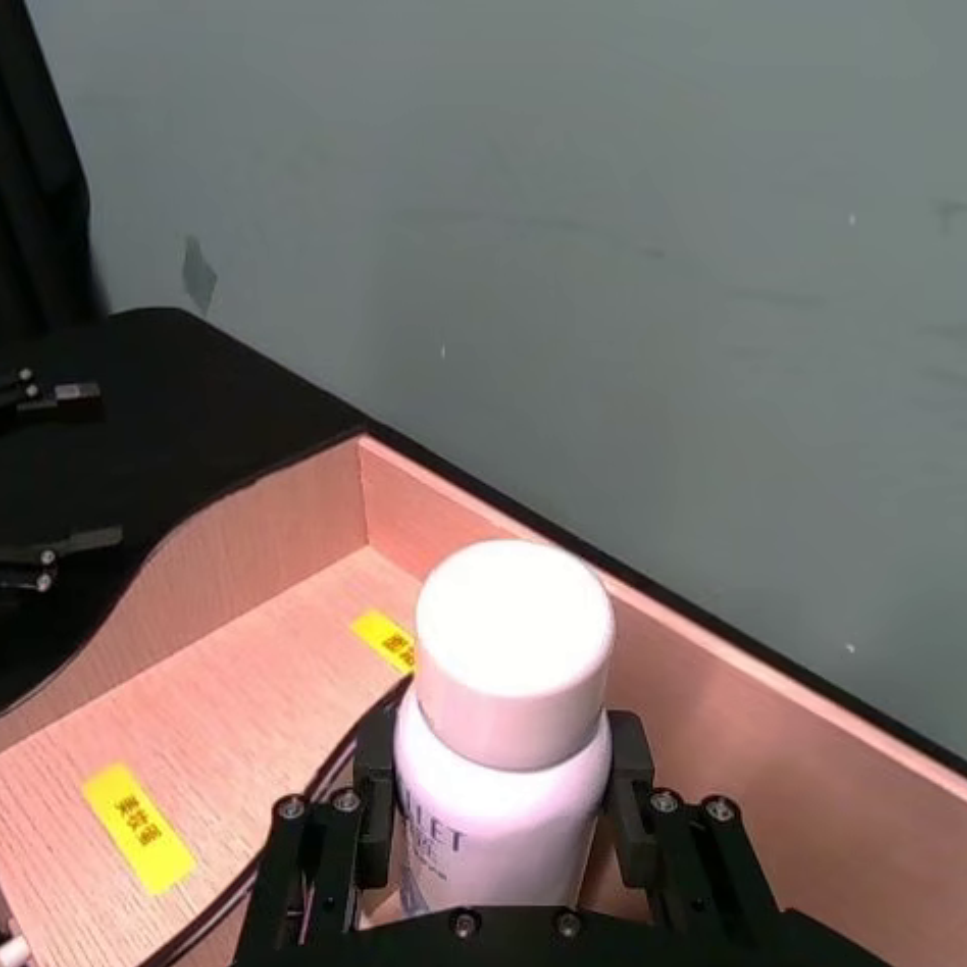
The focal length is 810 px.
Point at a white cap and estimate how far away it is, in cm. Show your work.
Position in the image: (515, 617)
Endpoints: (510, 768), (517, 542)
Size in pixels = sqrt((517 - 510)^2 + (768 - 542)^2) = 226 px
Real size: about 3.8 cm
Depth = focal length * real size / size in pixels = 810 * 3.8 / 226 = 13.6 cm
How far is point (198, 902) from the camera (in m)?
0.221
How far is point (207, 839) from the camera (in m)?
0.236
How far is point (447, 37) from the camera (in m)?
0.415
